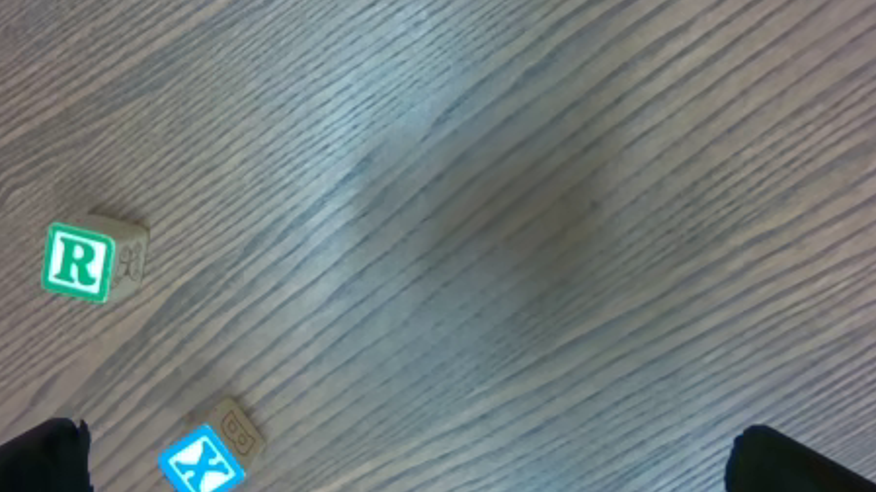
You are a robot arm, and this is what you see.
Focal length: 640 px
On which side, left or right, of the fingers is the green-faced cube near [100, 245]?
A. right
B. left
B. left
What forward distance along the gripper's axis separates the fingertips from the green-faced cube near [100, 245]?
A. 17cm
B. 8cm
A. 17cm
